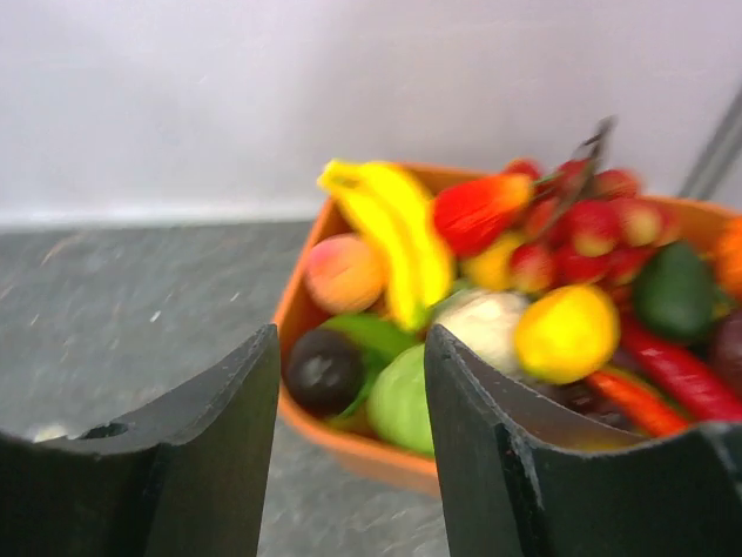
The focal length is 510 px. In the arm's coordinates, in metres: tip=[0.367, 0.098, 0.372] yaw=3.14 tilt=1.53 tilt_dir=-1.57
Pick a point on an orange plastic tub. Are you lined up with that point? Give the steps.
Orange plastic tub: at (375, 460)
Going straight down, the gripper lands at: (392, 546)
Error right in the picture ≈ -0.005 m
Error up in the picture ≈ 0.027 m
Picture right, in the arm's axes = (cos(yaw), sin(yaw)) = (cos(3.14), sin(3.14)) = (-1.000, 0.002)
Picture up, in the arm's axes = (-sin(yaw), cos(yaw)) = (-0.002, -1.000)
Move = error right × picture right + error up × picture up = -0.005 × (-1.000, 0.002) + 0.027 × (-0.002, -1.000) = (0.005, -0.027) m
Target = tip + move = (0.367, 0.098) + (0.005, -0.027) = (0.372, 0.071) m
Length of the move = √(0.005² + (-0.027)²) = 0.027 m
Lined up (within 0.02 m)? 0.027 ≥ 0.02, so no
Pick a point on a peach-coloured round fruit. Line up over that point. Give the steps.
Peach-coloured round fruit: at (343, 266)
Going straight down, the gripper lands at: (392, 546)
Error right in the picture ≈ -0.026 m
Error up in the picture ≈ 0.172 m
Picture right, in the arm's axes = (cos(yaw), sin(yaw)) = (cos(3.14), sin(3.14)) = (-1.000, 0.002)
Picture up, in the arm's axes = (-sin(yaw), cos(yaw)) = (-0.002, -1.000)
Move = error right × picture right + error up × picture up = -0.026 × (-1.000, 0.002) + 0.172 × (-0.002, -1.000) = (0.026, -0.172) m
Target = tip + move = (0.367, 0.098) + (0.026, -0.172) = (0.393, -0.074) m
Length of the move = √(0.026² + (-0.172)²) = 0.174 m
Already lined up (within 0.02 m)? 0.174 ≥ 0.02, so no
